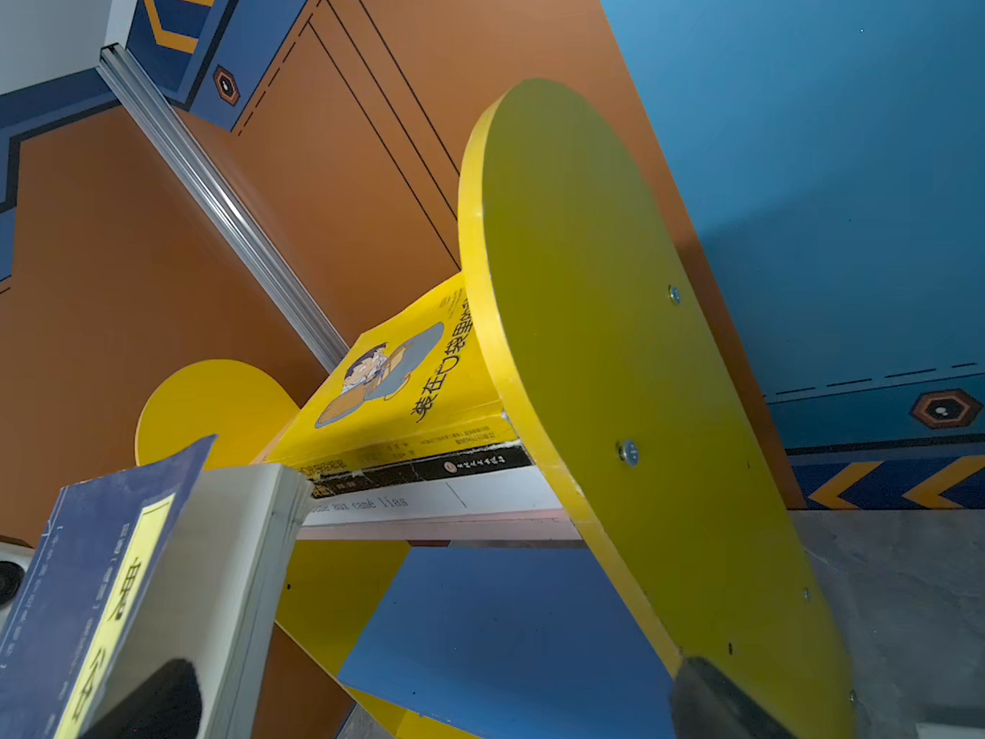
Need to move the gripper away from the yellow title label at <154, 513> — which way sideways should it go?
right

Horizontally in the photo, is the path from the yellow title label at <154, 513> to the yellow cartoon book at <403, 417> to the right or to the left?
right

Is the yellow title label at <154, 513> a place that the yellow cartoon book at <403, 417> reaches by moving closer to the camera or farther from the camera?
closer

